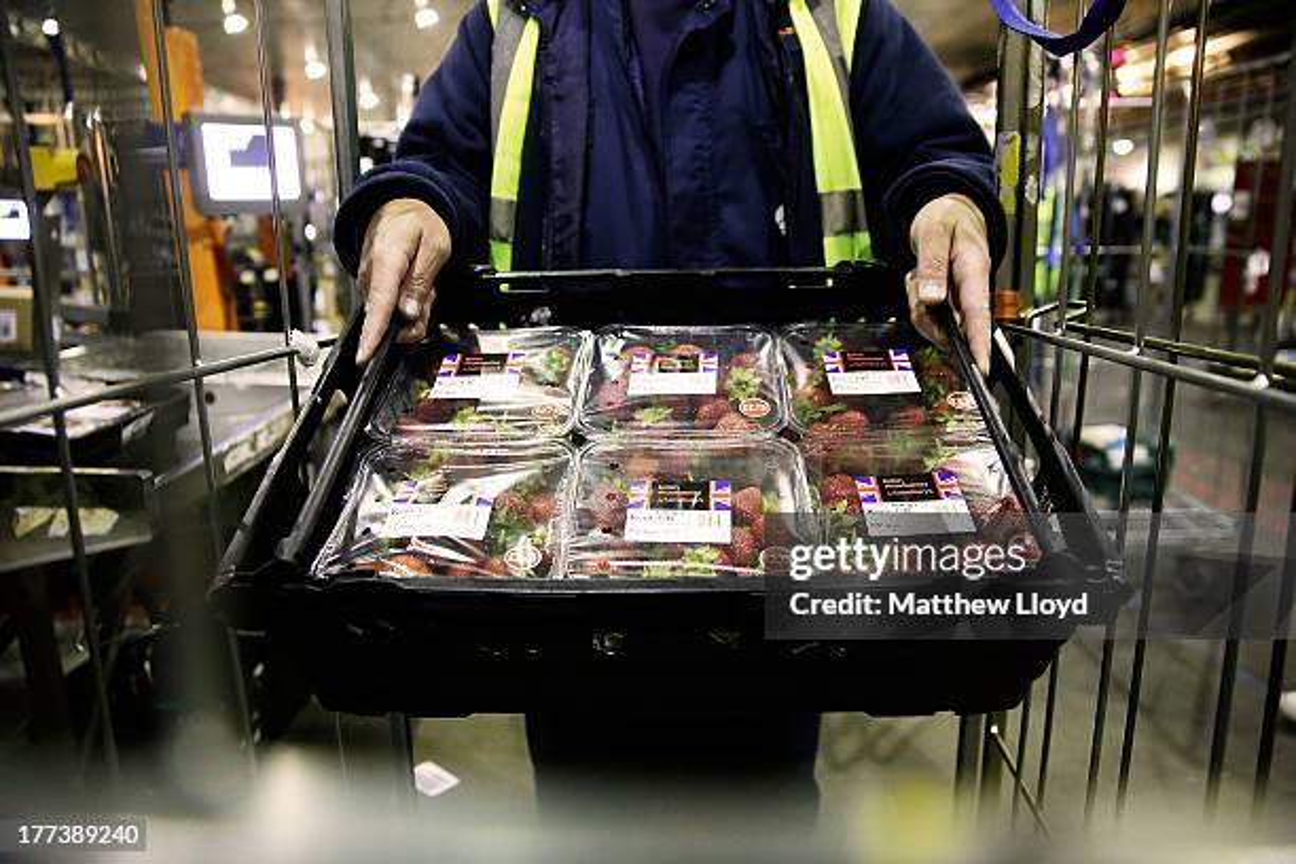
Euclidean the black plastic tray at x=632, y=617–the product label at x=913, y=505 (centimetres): 23.1
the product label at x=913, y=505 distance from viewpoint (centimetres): 86.4
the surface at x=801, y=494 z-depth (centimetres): 89.4
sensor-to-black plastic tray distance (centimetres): 77.1
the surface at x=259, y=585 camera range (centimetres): 78.8
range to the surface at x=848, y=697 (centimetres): 80.6
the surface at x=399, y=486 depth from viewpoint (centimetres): 90.7
